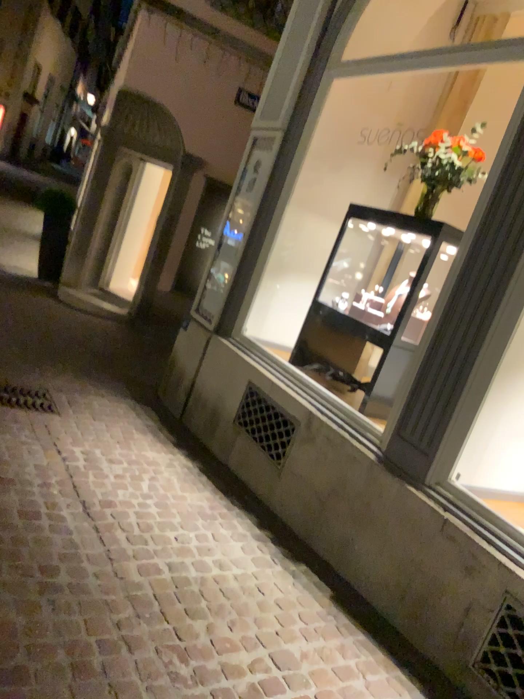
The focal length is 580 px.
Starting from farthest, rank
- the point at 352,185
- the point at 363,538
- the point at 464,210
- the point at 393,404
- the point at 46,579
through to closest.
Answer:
the point at 464,210 → the point at 352,185 → the point at 393,404 → the point at 363,538 → the point at 46,579

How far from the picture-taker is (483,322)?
2.58m

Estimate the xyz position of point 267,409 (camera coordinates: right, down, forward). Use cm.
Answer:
(4, 43, 373)

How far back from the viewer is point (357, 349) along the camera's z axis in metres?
4.49

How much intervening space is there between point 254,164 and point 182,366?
5.54 ft

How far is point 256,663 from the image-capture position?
2.06 metres

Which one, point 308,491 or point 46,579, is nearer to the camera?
point 46,579

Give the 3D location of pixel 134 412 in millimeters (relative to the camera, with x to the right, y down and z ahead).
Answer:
(-970, 536, 4453)

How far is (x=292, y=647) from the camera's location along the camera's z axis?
2.18 m

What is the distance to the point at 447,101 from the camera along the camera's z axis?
14.2 feet

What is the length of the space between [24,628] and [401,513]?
1597 millimetres

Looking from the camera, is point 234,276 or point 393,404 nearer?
point 393,404

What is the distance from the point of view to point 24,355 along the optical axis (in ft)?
16.0

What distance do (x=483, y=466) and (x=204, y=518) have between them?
141cm

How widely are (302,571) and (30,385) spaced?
2.53 metres

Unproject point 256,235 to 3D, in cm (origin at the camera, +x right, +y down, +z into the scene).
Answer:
(-3, -80, 437)

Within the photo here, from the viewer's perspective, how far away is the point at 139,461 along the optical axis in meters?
3.57

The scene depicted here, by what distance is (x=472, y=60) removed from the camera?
115 inches

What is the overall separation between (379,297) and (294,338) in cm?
72

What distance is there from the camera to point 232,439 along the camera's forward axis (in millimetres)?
3992

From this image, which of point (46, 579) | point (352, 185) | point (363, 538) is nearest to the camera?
point (46, 579)

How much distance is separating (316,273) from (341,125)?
1086 millimetres

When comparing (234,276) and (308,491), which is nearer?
(308,491)
